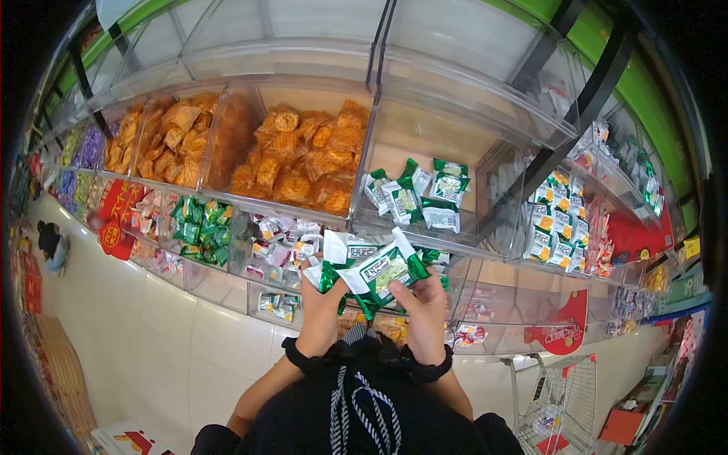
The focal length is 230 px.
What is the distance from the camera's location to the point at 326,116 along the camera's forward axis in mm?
488

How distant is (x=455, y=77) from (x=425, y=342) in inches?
12.35

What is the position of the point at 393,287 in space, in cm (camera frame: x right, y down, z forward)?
(3.7, 6.5, 27.0)

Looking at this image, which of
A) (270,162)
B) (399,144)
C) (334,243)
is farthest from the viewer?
(399,144)

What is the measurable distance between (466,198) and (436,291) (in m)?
0.369

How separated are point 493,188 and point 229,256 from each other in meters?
0.696

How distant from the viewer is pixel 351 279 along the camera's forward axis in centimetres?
26.5

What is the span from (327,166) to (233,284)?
727mm

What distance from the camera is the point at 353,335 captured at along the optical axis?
1.361 ft

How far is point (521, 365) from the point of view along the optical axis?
119.6 cm

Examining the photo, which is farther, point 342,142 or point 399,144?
point 399,144

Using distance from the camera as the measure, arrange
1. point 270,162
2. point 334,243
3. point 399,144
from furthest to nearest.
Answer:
point 399,144, point 270,162, point 334,243

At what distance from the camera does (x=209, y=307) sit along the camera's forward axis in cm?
115.9

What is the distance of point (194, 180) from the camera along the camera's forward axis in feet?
1.247

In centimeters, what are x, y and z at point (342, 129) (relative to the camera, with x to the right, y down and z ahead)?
(-4.3, -22.0, 46.5)

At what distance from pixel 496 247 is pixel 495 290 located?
0.454 metres

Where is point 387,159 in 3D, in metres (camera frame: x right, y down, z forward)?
(0.062, -0.180, 0.554)

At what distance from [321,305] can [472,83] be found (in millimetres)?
316

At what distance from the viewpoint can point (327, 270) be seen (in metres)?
0.289

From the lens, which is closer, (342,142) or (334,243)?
(334,243)

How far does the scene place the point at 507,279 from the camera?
71.2 cm

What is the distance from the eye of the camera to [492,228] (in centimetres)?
50.4

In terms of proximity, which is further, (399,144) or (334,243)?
(399,144)
